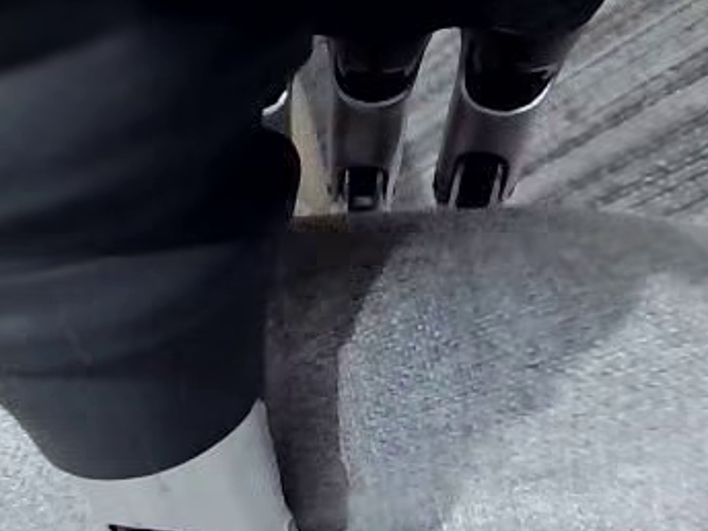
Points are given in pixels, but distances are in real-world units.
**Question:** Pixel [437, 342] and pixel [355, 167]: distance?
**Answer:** 8cm.

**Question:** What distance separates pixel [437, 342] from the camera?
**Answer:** 10cm.

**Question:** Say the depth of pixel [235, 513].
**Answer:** 8cm.

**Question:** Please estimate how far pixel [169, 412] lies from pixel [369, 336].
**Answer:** 4cm.

